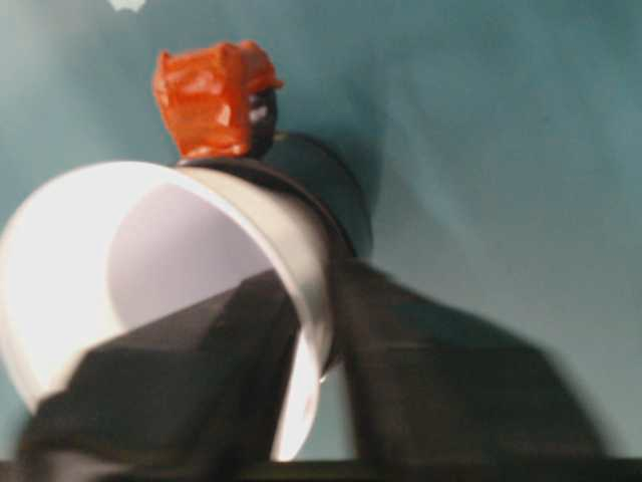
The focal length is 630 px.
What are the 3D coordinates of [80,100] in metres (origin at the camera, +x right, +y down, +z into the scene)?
(-0.092, -0.061, 0.225)

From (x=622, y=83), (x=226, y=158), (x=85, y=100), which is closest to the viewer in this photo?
(x=226, y=158)

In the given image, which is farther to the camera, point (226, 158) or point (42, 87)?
point (42, 87)

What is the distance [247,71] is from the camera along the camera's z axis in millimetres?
149

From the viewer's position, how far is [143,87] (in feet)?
0.72

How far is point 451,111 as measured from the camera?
0.696ft

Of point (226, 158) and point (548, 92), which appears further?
point (548, 92)

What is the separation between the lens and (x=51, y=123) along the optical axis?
22.9 centimetres

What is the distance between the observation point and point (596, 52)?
201 millimetres

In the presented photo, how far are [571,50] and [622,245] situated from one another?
0.07 metres

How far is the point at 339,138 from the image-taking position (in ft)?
0.72

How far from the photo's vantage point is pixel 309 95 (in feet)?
0.71

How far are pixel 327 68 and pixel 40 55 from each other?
103 mm

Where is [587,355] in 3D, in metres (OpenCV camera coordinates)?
(0.096, 0.032, 0.237)

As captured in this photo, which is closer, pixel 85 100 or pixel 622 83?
pixel 622 83

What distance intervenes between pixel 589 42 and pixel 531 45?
18 millimetres

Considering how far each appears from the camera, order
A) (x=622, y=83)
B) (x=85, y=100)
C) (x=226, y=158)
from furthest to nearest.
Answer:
(x=85, y=100), (x=622, y=83), (x=226, y=158)

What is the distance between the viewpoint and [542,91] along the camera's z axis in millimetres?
207

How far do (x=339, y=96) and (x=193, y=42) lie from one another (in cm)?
5.3

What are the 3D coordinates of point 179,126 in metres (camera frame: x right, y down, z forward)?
(-0.036, -0.034, 0.146)

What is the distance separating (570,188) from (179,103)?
13.8cm

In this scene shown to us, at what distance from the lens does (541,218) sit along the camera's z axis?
22.1 centimetres
